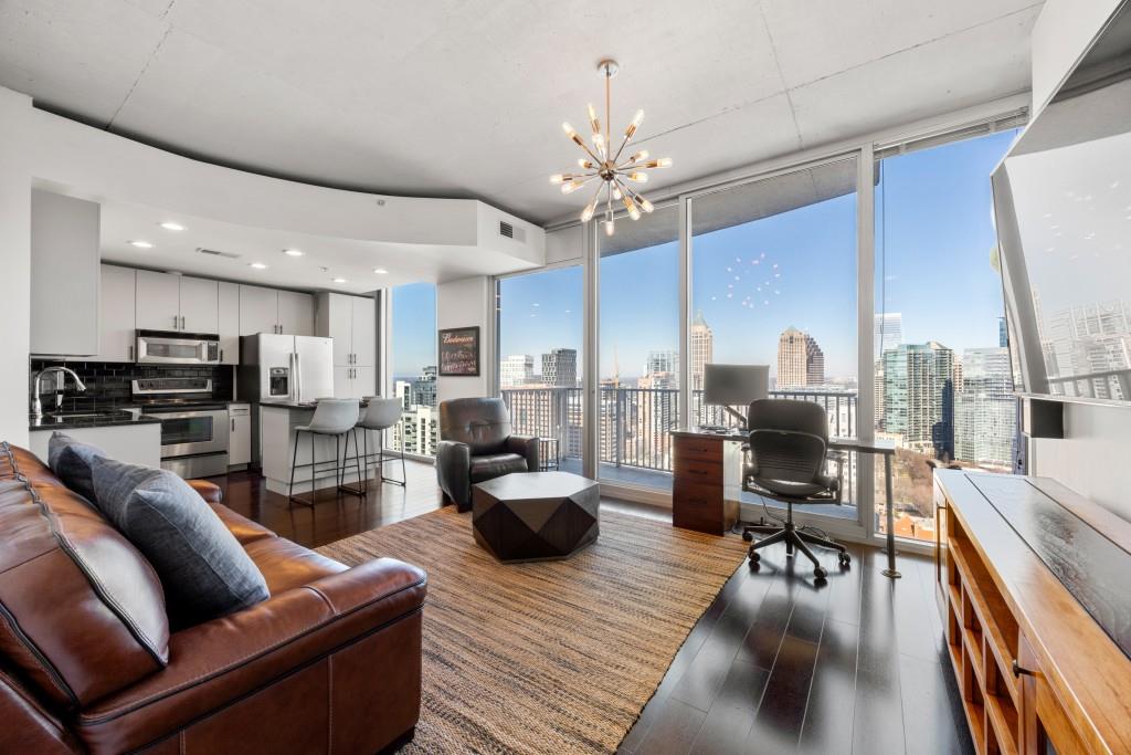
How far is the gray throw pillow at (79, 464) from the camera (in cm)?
164.6
